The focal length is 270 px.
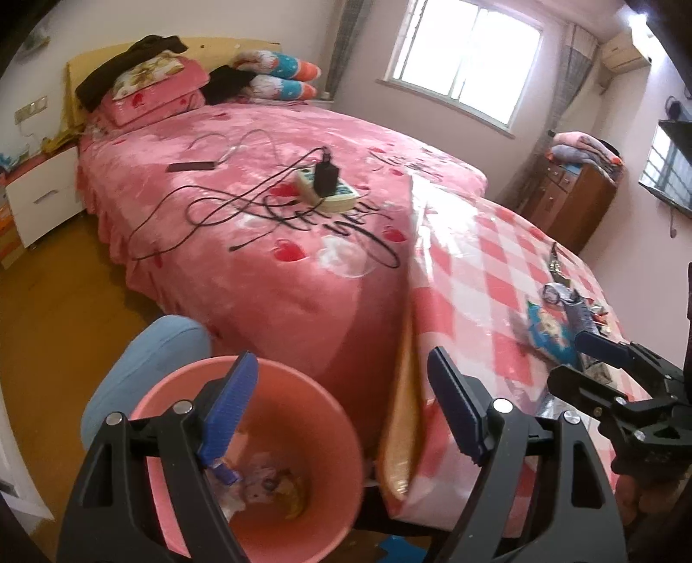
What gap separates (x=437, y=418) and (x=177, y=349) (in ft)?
0.969

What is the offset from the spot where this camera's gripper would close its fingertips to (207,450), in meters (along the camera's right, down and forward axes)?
(-0.039, 0.014, -0.071)

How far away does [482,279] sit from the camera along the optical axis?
1.030 ft

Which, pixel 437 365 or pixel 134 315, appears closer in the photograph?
pixel 437 365

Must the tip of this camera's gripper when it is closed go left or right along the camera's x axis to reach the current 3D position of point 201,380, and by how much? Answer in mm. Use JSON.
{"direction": "left", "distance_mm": 137}

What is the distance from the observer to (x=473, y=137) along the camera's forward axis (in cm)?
211.8

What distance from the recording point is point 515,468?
0.145 feet

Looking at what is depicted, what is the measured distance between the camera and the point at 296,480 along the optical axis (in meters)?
0.302

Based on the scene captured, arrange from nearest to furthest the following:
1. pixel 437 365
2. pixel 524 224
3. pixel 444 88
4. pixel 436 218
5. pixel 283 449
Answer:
pixel 437 365 < pixel 283 449 < pixel 436 218 < pixel 524 224 < pixel 444 88

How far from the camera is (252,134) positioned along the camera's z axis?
0.884 metres

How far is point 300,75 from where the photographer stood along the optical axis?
1.620 meters

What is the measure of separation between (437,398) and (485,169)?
2821 millimetres

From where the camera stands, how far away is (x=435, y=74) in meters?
2.031

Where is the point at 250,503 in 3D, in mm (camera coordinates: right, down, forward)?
(-118, 283, 240)

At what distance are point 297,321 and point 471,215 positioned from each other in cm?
39.1

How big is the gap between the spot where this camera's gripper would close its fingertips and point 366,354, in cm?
20.0

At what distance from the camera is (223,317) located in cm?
38.0

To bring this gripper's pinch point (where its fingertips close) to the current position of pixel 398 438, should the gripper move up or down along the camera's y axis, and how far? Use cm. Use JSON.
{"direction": "down", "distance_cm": 6.8}

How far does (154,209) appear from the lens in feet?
1.484

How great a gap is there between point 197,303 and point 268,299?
16.2 centimetres

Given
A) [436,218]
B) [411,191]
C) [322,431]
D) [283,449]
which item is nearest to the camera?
[322,431]

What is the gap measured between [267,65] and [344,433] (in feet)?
6.745

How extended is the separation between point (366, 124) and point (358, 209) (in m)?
1.354

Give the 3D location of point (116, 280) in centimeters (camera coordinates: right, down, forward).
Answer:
(-90.3, -1.0, 78.1)

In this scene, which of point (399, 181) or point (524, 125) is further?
point (524, 125)

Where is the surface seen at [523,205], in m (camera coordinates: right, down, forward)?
(1.717, -0.732, 2.014)

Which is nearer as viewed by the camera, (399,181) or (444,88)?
(399,181)
